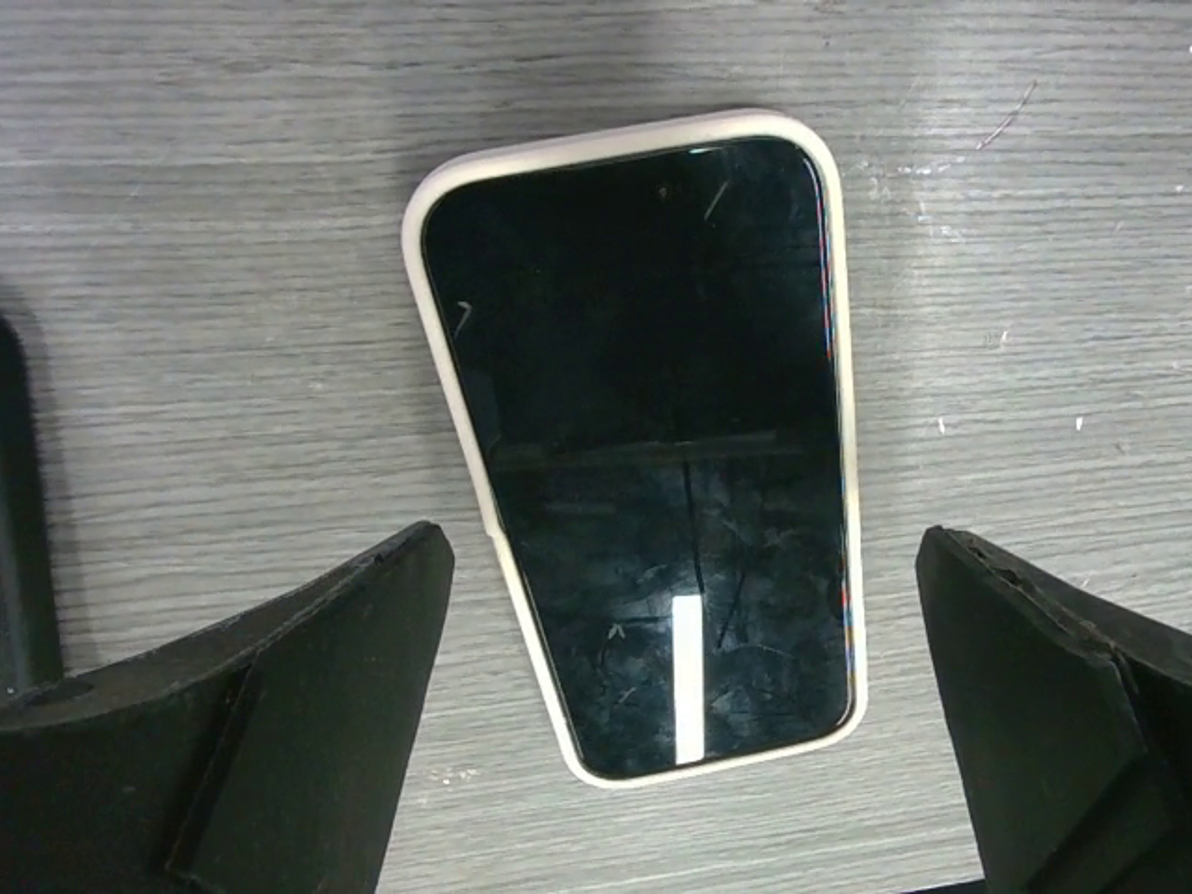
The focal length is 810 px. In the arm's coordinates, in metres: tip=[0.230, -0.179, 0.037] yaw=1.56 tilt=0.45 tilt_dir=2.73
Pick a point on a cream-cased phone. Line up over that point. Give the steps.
Cream-cased phone: pixel (649, 438)
Going straight down, the gripper lands at: (679, 500)
Offset right in the image: about -0.006 m
Offset up in the image: about 0.014 m
Image right, in the arm's axes = (cos(yaw), sin(yaw)) = (cos(1.56), sin(1.56)) = (0.011, 1.000)
Image up, in the arm's axes = (-sin(yaw), cos(yaw)) = (-1.000, 0.011)
Move = offset right * image right + offset up * image up = -0.006 * (0.011, 1.000) + 0.014 * (-1.000, 0.011) = (-0.014, -0.006) m
New position = tip + move = (0.230, -0.179) + (-0.014, -0.006) = (0.216, -0.185) m
Distance to move = sqrt((-0.014)^2 + (-0.006)^2) = 0.015 m
Already lined up (within 0.02 m)? 0.015 < 0.02, so yes
